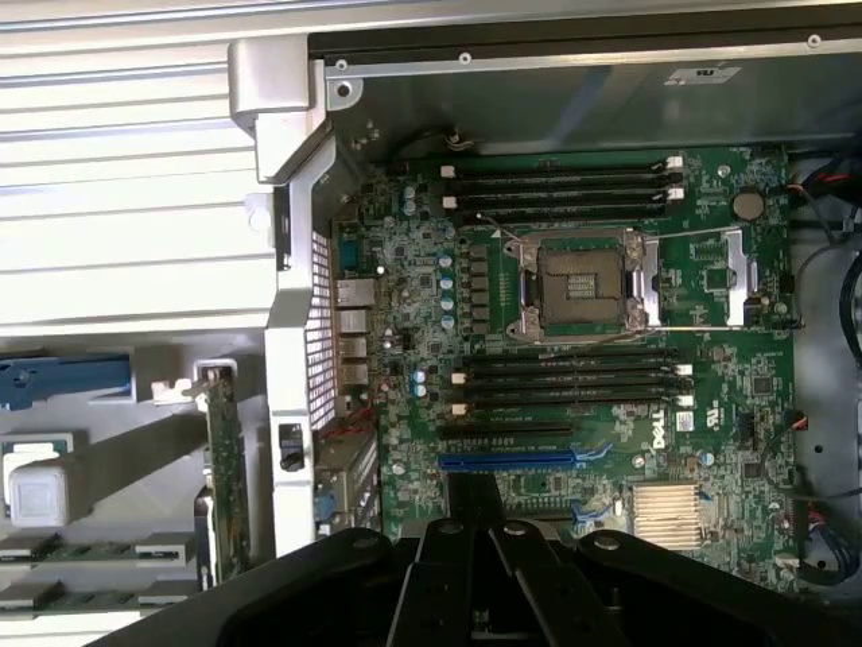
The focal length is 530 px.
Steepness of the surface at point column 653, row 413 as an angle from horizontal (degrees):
5
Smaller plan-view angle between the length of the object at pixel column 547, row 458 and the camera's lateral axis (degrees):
4
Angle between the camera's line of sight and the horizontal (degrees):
85
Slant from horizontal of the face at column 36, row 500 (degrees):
3
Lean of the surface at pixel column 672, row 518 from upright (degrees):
88
